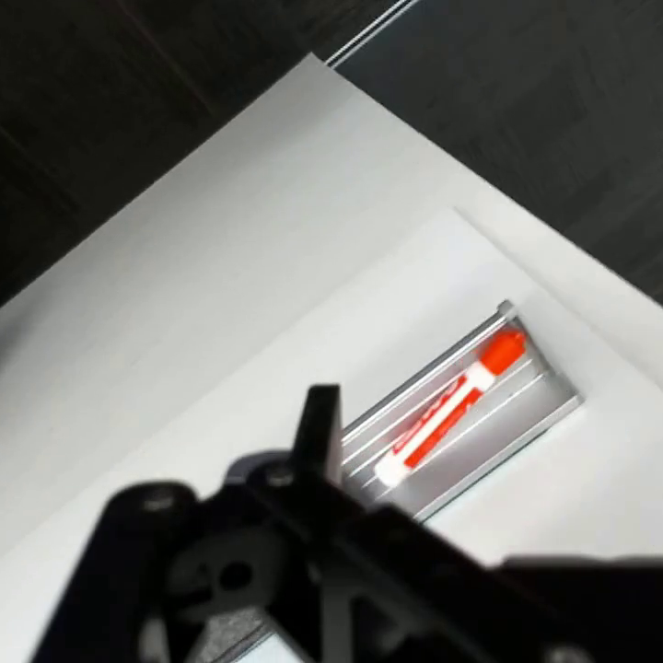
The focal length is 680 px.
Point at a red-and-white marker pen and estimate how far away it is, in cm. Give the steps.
Pixel: (420, 438)
Edges: (380, 481), (521, 332)
Apparent size = sqrt((521 - 380)^2 + (481 - 332)^2) = 205 px
Actual size: about 12.5 cm
Depth = focal length * actual size / apparent size = 680 * 12.5 / 205 = 41.5 cm
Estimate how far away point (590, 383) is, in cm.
42.2
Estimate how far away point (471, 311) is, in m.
0.51
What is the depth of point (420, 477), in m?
0.42
